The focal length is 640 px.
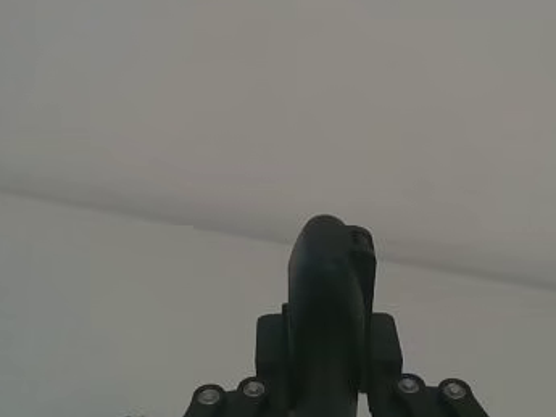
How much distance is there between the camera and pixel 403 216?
0.505 meters

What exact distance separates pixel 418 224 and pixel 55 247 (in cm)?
29.4

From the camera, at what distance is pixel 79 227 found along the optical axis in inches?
21.61

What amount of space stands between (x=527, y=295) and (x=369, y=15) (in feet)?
0.745

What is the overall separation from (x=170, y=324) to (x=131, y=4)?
0.909 ft

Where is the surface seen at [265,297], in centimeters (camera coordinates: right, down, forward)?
(-0.9, 6.3, 45.3)

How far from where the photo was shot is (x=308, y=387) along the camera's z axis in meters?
0.154

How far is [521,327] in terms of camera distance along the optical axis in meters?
0.409

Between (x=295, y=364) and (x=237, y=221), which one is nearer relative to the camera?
(x=295, y=364)

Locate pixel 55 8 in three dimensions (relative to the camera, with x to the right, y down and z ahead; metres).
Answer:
(-0.199, -0.179, 0.567)

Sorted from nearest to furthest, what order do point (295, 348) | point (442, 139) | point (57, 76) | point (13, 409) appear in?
point (295, 348), point (13, 409), point (442, 139), point (57, 76)

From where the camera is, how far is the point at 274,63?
499 millimetres

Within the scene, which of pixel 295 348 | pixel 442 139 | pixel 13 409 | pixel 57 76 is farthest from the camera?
pixel 57 76

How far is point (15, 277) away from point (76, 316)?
8.4cm

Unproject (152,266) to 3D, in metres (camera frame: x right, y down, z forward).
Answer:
(-0.096, 0.044, 0.488)

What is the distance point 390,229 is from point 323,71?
0.453 feet

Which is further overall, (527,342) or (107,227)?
(107,227)

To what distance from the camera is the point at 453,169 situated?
47.0cm

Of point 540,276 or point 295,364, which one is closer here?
point 295,364

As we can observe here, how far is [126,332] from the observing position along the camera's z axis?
1.363 ft

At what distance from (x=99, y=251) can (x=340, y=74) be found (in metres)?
0.236

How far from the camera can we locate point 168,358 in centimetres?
39.2

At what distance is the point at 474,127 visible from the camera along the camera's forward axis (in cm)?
45.0
